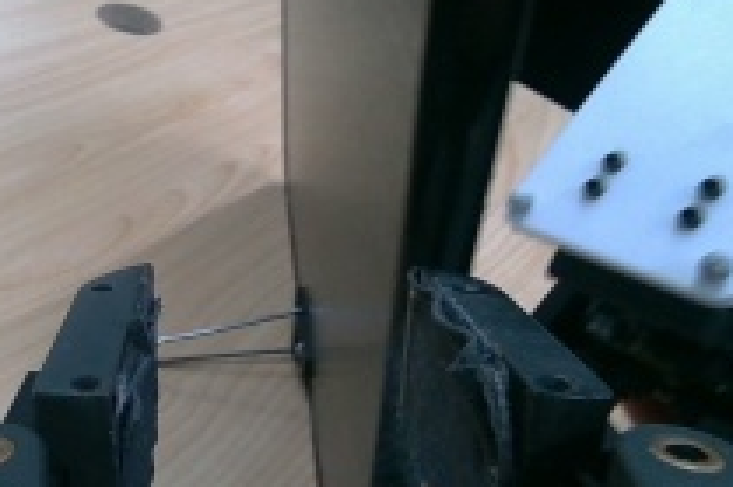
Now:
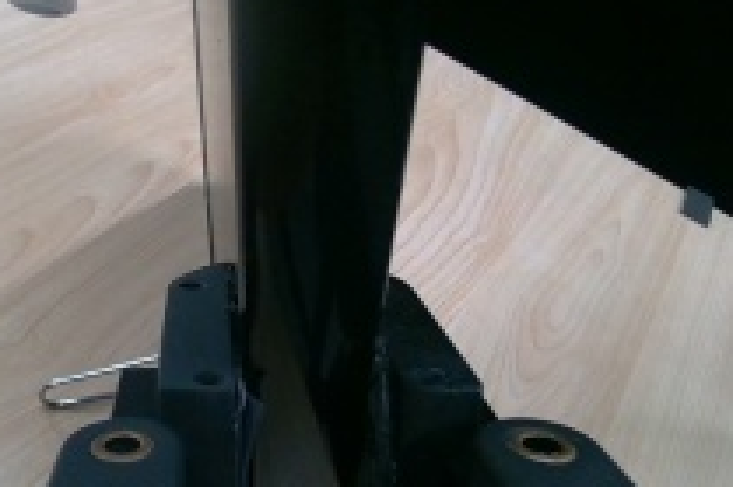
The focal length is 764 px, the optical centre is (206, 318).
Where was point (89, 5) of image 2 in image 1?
[173, 25]
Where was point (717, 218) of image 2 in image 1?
out of view
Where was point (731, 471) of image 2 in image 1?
out of view
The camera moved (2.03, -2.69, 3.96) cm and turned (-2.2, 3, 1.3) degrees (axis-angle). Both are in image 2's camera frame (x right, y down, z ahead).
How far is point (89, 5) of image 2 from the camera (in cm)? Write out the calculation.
Same point in image 1: (173, 25)
Lens distortion: small
With the camera's turn undone = (173, 25) rotated by (2.2, -3, -1.3) degrees = (125, -9)
Shift in x = 125 − 89 = 36 px
Pixels from centre = 125 − 206 = -81 px
Depth = (focal length × move right − pixels from centre × move ahead) / shift = (764 × 2.03 − (-81) × 3.96) / 36 = (1550.92 − (-320.76)) / 36 = 1871.68 / 36 = 52.0 cm
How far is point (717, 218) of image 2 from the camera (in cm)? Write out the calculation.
Same point in image 1: out of view, so can't triangulate
Depth by eye ≈ 54.9 cm
